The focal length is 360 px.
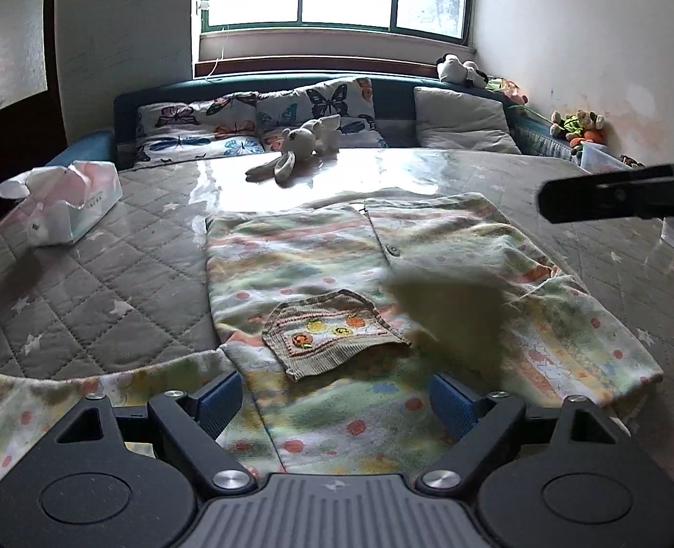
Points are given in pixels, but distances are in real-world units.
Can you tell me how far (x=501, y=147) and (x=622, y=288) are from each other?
5.487 ft

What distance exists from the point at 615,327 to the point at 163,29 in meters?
2.045

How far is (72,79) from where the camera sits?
1304 millimetres

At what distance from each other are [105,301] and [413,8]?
2.971 m

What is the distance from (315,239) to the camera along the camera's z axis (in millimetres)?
338

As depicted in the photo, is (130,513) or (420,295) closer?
(130,513)

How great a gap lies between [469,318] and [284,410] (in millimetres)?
147

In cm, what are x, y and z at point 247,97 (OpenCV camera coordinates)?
(-41.7, -83.3, 151.5)

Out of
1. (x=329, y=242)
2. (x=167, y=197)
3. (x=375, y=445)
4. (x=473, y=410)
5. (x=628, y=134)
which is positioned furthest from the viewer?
(x=628, y=134)

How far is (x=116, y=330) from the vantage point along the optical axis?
0.748ft

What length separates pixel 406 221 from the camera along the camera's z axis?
1.247ft

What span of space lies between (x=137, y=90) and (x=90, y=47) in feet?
1.319

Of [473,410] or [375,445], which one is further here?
[375,445]

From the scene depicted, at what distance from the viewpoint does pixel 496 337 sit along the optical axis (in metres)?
0.232

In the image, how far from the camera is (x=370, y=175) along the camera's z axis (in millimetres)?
495

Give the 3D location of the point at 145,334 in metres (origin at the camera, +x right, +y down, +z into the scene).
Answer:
(-0.136, 0.042, 0.227)

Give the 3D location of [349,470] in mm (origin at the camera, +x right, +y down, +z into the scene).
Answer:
(6, 94, 155)

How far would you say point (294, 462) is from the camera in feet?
0.505

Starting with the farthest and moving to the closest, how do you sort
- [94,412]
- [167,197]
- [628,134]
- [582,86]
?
[582,86] → [628,134] → [167,197] → [94,412]

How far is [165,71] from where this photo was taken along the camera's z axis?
4.880 feet

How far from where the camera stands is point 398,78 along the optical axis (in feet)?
5.805

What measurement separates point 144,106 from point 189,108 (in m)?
0.245

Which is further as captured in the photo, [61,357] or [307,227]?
[307,227]
